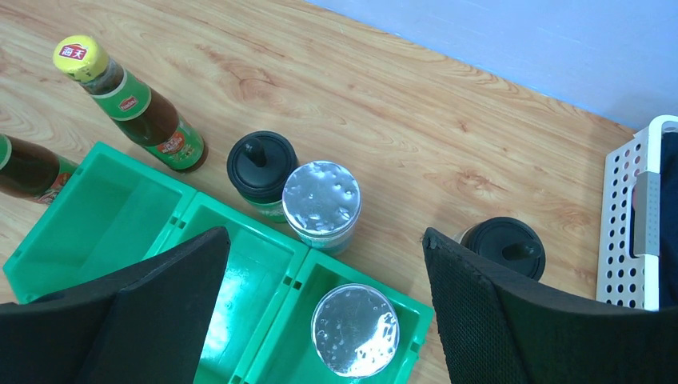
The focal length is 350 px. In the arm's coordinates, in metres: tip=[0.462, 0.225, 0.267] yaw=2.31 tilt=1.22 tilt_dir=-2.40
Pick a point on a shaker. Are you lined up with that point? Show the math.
Shaker: at (262, 163)
Spot straight below the gripper: (331, 277)
Error right in the picture ≈ -0.057 m
Error up in the picture ≈ 0.087 m
Picture right, in the arm's axes = (cos(yaw), sin(yaw)) = (cos(2.31), sin(2.31)) = (-0.674, 0.739)
Picture up, in the arm's axes = (-sin(yaw), cos(yaw)) = (-0.739, -0.674)
Move = error right * picture right + error up * picture up = -0.057 * (-0.674, 0.739) + 0.087 * (-0.739, -0.674) = (-0.026, -0.101) m
Goal = tip + move = (0.462, 0.225) + (-0.026, -0.101) = (0.436, 0.124) m
Length of the move = sqrt((-0.026)^2 + (-0.101)^2) = 0.104 m
Lined up (within 0.02 m)? 0.104 >= 0.02, so no
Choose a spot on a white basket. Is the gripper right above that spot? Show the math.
White basket: at (627, 288)
Spot straight below the gripper: (331, 277)
Error right in the picture ≈ 0.280 m
Error up in the picture ≈ -0.008 m
Picture right, in the arm's axes = (cos(yaw), sin(yaw)) = (cos(2.31), sin(2.31)) = (-0.674, 0.739)
Picture up, in the arm's axes = (-sin(yaw), cos(yaw)) = (-0.739, -0.674)
Move = error right * picture right + error up * picture up = 0.280 * (-0.674, 0.739) + (-0.008) * (-0.739, -0.674) = (-0.183, 0.212) m
Goal = tip + move = (0.462, 0.225) + (-0.183, 0.212) = (0.279, 0.437) m
Length of the move = sqrt((-0.183)^2 + 0.212^2) = 0.280 m
Lined up (within 0.02 m)? 0.280 >= 0.02, so no
